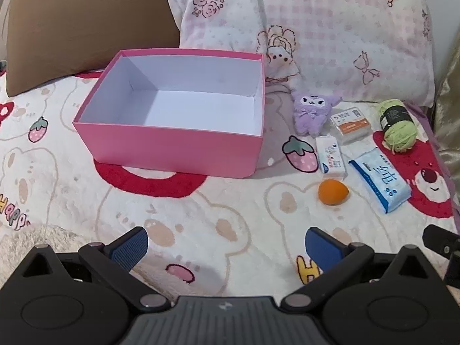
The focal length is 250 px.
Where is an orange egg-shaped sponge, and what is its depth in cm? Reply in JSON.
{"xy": [332, 191], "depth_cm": 36.0}
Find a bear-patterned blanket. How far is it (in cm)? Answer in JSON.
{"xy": [56, 182], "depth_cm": 38.0}
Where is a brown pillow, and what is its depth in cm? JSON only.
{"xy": [82, 30], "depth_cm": 46.8}
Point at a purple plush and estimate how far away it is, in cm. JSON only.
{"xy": [312, 111], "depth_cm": 43.8}
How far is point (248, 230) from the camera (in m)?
0.35
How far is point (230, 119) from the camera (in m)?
0.47
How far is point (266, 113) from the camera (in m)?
0.48
